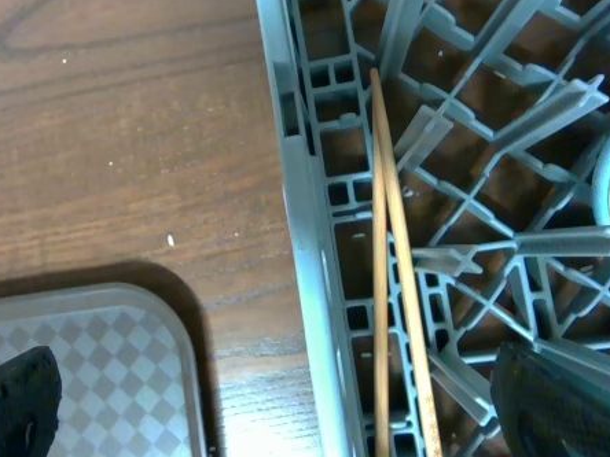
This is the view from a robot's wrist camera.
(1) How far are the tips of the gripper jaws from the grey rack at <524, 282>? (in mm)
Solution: 184
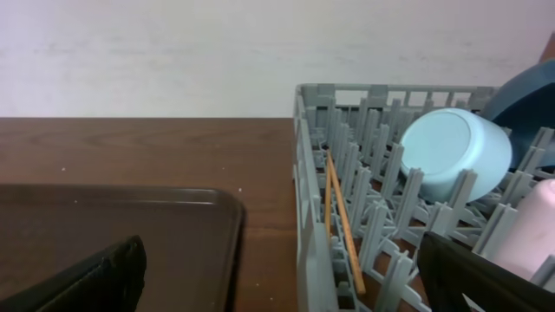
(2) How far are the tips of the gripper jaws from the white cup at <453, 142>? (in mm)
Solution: 293
